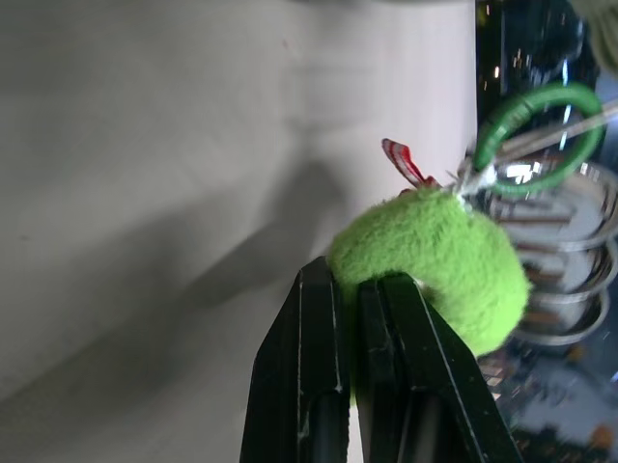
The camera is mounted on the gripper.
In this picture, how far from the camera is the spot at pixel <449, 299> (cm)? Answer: 8.5 centimetres.
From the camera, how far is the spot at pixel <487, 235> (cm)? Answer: 8.8 centimetres.
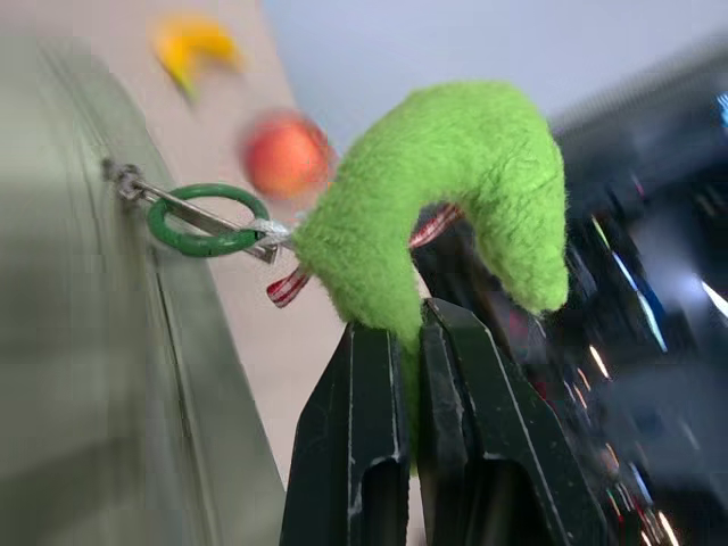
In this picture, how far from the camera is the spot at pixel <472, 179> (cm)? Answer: 8.9 centimetres.
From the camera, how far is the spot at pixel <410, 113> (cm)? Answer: 8.7 centimetres.
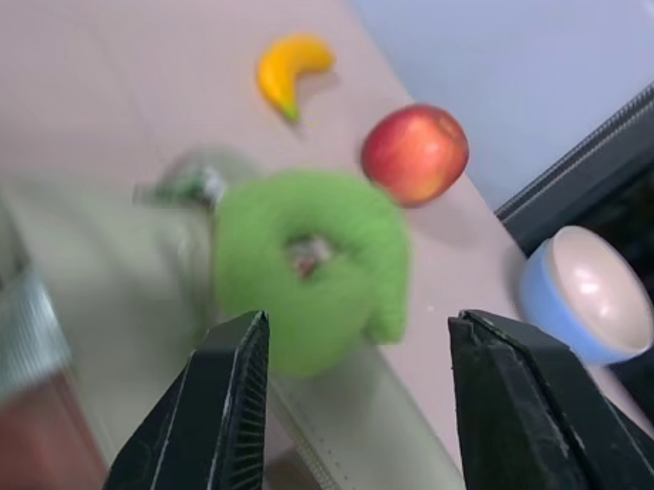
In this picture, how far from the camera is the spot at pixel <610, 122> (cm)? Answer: 72.1 centimetres.
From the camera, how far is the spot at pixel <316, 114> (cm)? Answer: 52.2 centimetres.
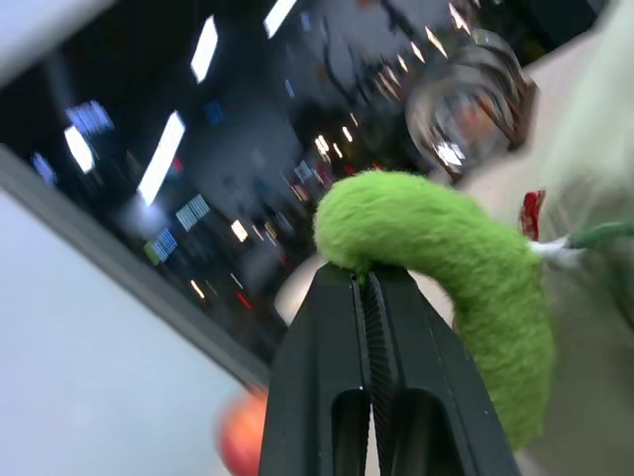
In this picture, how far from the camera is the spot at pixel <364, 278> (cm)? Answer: 8.5 centimetres.
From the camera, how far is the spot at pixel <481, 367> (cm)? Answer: 8.7 centimetres.
